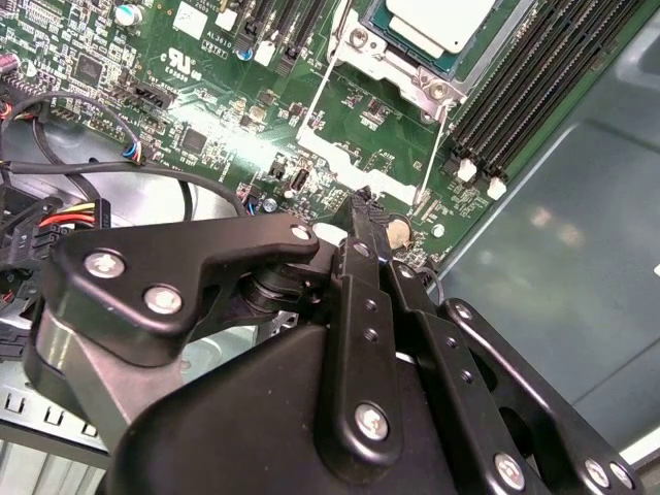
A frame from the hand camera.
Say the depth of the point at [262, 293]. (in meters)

0.110 m.

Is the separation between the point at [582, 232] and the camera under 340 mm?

Yes.

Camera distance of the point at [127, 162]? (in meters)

0.212 m.

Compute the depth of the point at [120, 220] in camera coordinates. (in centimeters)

25.7 cm.

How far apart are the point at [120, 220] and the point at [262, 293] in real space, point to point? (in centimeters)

18.8 cm.

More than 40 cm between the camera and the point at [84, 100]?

No.

